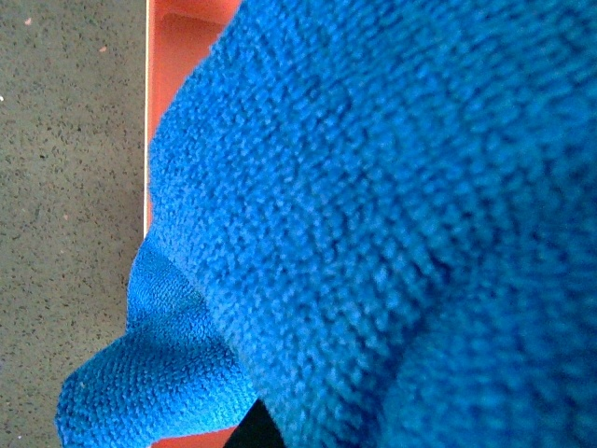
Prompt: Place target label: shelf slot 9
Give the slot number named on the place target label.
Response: Slot 9

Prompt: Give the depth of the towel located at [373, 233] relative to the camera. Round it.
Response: approximately 2 inches

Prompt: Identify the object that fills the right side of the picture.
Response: It is a blue cloth with a fuzzy, looped texture, like a towel.

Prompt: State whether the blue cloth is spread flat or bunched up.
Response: Bunched up

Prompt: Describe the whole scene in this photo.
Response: A fuzzy blue cloth fills most of the view, seen from very close up. It lies over a flat-looking orange-red item with a pale edge, which rests on a grey speckled surface. A small dark shape shows at the bottom edge.

